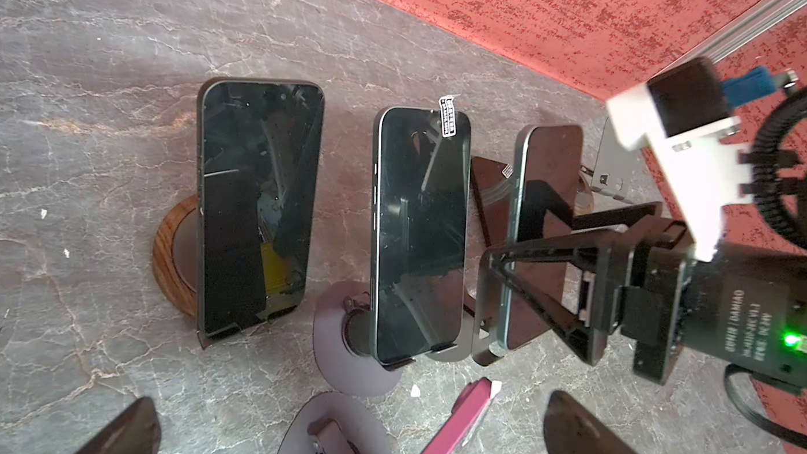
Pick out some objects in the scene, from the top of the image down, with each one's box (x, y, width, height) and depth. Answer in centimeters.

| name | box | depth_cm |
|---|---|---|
| round phone stand | [152, 195, 46, 122] | 26.4 |
| round phone stand | [313, 281, 88, 116] | 29.5 |

